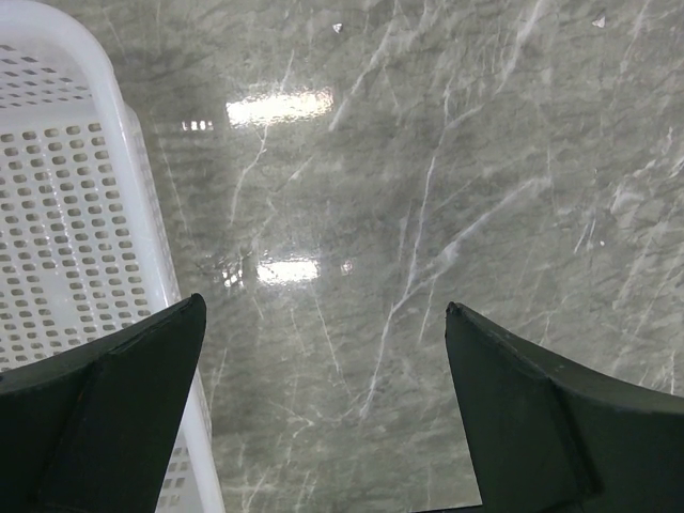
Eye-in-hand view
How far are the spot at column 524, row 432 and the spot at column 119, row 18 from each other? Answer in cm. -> approximately 33.2 centimeters
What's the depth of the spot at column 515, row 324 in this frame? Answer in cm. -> approximately 34.7 centimeters
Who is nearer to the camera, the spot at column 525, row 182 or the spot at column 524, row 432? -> the spot at column 524, row 432
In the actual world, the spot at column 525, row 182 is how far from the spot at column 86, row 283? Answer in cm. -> approximately 34.7 centimeters
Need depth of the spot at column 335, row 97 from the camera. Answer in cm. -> approximately 29.4 centimeters
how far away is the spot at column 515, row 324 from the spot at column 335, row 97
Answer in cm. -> approximately 23.1 centimeters
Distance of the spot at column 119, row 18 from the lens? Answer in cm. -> approximately 27.7 centimeters
